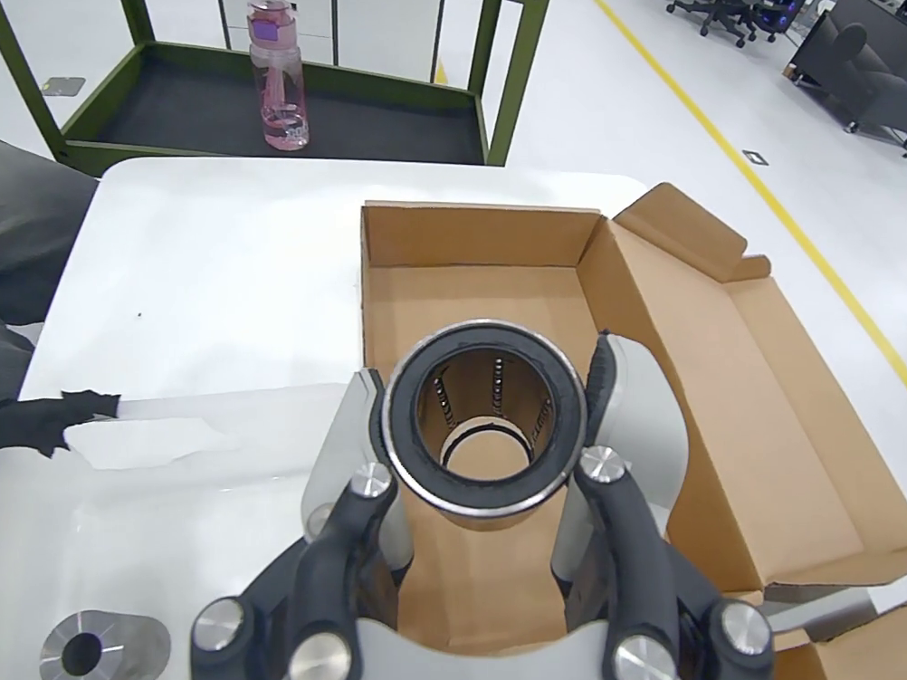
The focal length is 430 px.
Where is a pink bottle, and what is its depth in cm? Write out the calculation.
Pixel: (277, 60)
Edges: (256, 76), (302, 69)
Size in the image = sqrt((302 - 256)^2 + (76 - 69)^2) = 47 px
True size ≈ 7.4 cm
Distance = focal length * true size / size in the image = 430 * 7.4 / 47 = 67.7 cm
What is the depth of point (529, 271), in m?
0.424
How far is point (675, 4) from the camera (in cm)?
319.7
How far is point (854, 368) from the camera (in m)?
1.407
